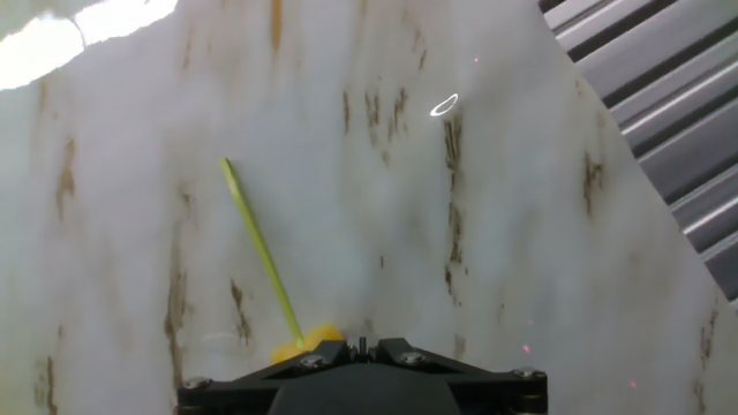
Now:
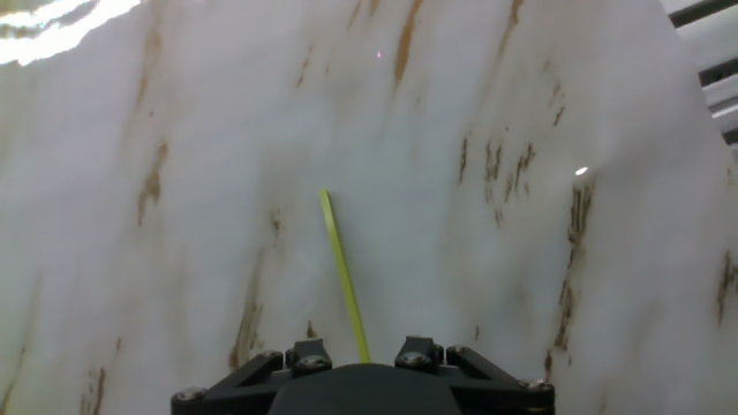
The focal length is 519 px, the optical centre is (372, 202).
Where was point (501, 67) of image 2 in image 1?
[365, 23]
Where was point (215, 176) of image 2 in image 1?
[122, 163]
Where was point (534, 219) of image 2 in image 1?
[416, 154]
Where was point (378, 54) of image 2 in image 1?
[255, 26]
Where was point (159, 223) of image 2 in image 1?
[78, 214]
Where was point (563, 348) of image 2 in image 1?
[458, 261]
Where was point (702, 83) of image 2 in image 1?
[543, 10]
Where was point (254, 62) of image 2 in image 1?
[140, 53]
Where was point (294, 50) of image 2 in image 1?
[176, 36]
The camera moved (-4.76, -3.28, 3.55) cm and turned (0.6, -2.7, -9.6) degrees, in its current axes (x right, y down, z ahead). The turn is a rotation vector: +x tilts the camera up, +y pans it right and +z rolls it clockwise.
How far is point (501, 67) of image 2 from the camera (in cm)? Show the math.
Match in image 1: (365, 23)
Lens distortion: small
Corrected for the turn = (365, 23) rotated by (-0.6, 2.7, 9.6) degrees = (419, 32)
Disparity in x = 419 − 501 = -82 px
Pixels from centre = 419 − 372 = 47 px
Depth = (focal length × move right − pixels from centre × move ahead) / disparity = (519 × (-4.76) − 47 × 3.55) / (-82) = (-2470.44 − 166.85) / (-82) = -2637.29 / (-82) = 32.2 cm
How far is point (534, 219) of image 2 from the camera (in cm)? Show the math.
Match in image 1: (416, 154)
Lens distortion: small
Corrected for the turn = (416, 154) rotated by (-0.6, 2.7, 9.6) degrees = (448, 169)
Disparity in x = 448 − 534 = -86 px
Pixels from centre = 448 − 372 = 76 px
Depth = (focal length × move right − pixels from centre × move ahead) / disparity = (519 × (-4.76) − 76 × 3.55) / (-86) = (-2470.44 − 269.8) / (-86) = -2740.24 / (-86) = 31.9 cm
